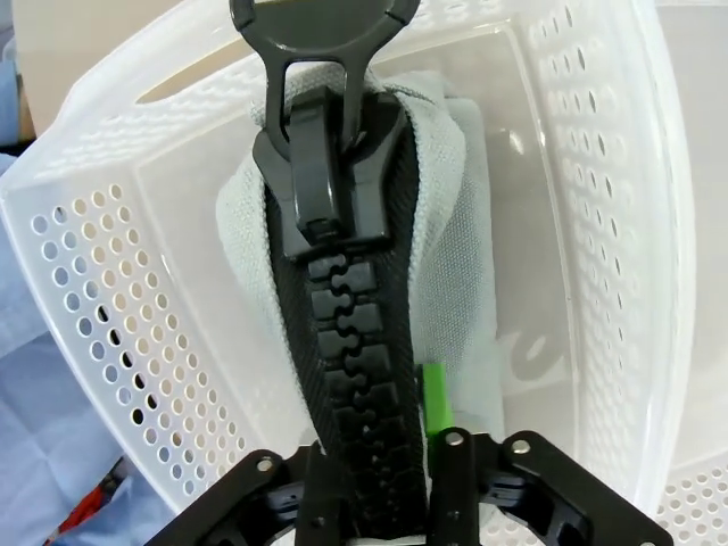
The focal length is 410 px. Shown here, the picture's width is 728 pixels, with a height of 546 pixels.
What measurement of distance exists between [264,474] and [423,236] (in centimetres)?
7.1

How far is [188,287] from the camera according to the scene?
0.20m

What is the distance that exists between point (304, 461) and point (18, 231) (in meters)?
0.14

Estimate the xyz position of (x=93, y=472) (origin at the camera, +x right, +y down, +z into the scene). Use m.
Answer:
(-0.222, 0.157, 0.259)

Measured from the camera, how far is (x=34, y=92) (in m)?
0.17

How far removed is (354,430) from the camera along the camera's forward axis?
82 mm

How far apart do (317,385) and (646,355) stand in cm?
9.6

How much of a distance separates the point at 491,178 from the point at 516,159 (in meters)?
0.01

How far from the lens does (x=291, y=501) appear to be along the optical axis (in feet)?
0.31

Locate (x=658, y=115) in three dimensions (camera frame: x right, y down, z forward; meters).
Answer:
(0.064, -0.036, 0.070)

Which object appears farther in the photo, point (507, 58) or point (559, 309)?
point (559, 309)

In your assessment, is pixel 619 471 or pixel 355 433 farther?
pixel 619 471

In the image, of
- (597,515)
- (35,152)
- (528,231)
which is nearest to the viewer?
(597,515)

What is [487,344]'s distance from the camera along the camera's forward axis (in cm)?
16.2

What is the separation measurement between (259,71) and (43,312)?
0.410ft

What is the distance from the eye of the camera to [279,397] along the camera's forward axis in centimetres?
21.4

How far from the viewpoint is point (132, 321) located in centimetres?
16.9

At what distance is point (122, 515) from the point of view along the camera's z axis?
275mm

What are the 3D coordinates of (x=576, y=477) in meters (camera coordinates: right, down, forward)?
(0.051, 0.048, 0.084)

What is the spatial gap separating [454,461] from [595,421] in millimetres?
115

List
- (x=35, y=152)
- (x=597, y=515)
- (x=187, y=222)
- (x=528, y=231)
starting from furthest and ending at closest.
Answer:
(x=187, y=222) → (x=528, y=231) → (x=35, y=152) → (x=597, y=515)

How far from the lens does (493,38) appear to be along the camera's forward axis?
127mm
